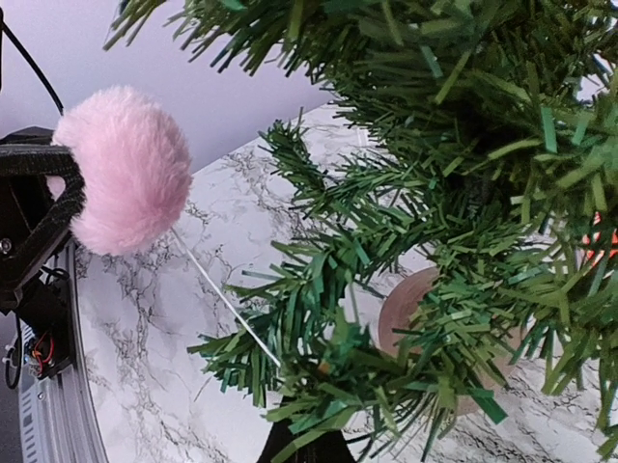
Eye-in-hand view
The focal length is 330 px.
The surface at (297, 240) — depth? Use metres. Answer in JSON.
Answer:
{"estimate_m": 0.388}
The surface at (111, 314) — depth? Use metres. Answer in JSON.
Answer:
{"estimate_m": 0.366}
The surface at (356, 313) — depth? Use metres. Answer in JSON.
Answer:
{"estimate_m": 0.293}
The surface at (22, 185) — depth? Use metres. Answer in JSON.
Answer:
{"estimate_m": 0.108}
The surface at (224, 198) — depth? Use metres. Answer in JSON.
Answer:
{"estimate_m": 0.505}
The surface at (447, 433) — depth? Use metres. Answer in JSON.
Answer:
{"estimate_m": 0.188}
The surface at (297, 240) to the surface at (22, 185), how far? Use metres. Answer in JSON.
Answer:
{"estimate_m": 0.305}
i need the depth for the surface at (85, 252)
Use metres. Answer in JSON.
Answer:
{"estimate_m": 0.501}
